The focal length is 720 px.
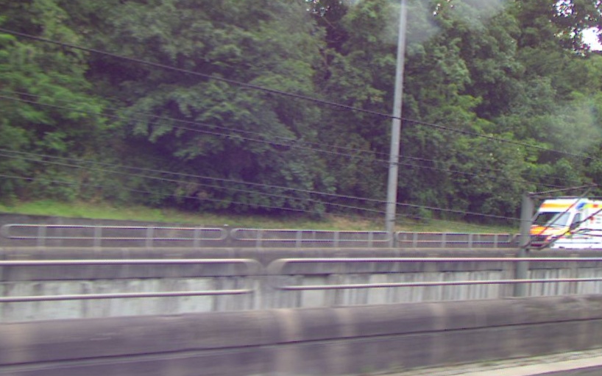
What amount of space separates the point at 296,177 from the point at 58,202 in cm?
1003

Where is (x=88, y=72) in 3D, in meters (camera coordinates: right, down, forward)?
(-8.75, -4.57, 29.44)

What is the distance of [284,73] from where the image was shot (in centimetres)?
2676

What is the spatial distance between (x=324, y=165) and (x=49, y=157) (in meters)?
12.1

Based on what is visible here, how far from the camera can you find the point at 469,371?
682 cm

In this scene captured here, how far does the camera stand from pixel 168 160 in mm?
26753

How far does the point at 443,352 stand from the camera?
7.10 metres

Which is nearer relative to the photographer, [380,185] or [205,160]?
[205,160]

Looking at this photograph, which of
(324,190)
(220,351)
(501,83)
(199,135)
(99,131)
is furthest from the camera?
(501,83)

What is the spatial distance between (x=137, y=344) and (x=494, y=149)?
113ft

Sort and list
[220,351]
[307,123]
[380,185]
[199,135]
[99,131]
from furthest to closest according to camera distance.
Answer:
[307,123]
[380,185]
[99,131]
[199,135]
[220,351]

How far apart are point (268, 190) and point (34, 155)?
9.14 metres

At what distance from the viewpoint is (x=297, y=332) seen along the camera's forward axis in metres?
6.07

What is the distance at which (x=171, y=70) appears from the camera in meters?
29.0

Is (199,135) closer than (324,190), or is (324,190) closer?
(199,135)

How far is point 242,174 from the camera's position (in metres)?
29.9

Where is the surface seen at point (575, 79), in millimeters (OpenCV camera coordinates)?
(18813, -7105, 52261)

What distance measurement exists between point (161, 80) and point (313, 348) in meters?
21.7

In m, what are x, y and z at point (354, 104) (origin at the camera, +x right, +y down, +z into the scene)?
(2.22, -3.44, 31.70)

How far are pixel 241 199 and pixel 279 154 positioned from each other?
114 inches

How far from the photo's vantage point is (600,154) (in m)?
44.7

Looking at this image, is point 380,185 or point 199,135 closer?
point 199,135

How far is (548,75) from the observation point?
49427mm
